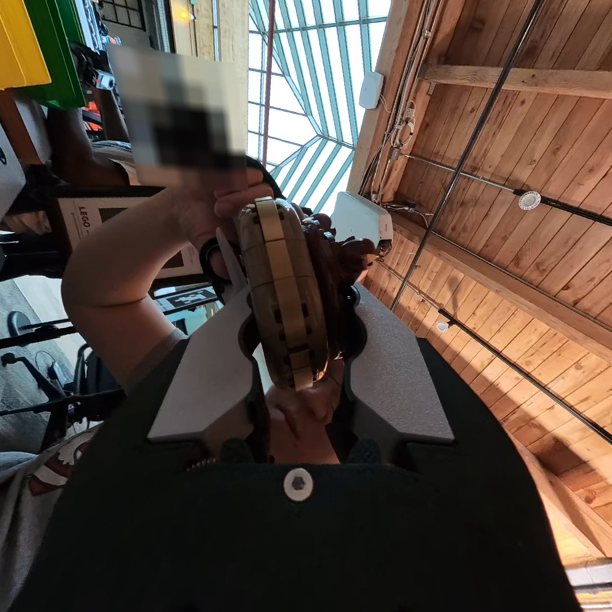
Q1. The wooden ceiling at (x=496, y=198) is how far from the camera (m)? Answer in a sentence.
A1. The depth of the wooden ceiling at (x=496, y=198) is 2.150 m.

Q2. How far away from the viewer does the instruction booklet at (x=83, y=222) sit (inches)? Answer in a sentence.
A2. Along the camera's viewing axis, the instruction booklet at (x=83, y=222) is 22.6 in out.

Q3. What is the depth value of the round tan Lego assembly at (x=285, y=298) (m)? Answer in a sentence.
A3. Measured from the camera, the round tan Lego assembly at (x=285, y=298) is 0.094 m away.

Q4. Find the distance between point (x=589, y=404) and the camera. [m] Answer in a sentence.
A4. In this image, the depth of point (x=589, y=404) is roughly 1.887 m.

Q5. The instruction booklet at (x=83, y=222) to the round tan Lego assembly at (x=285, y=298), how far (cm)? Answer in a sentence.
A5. The instruction booklet at (x=83, y=222) and the round tan Lego assembly at (x=285, y=298) are 71.2 cm apart.

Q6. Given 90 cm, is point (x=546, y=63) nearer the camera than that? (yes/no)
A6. no

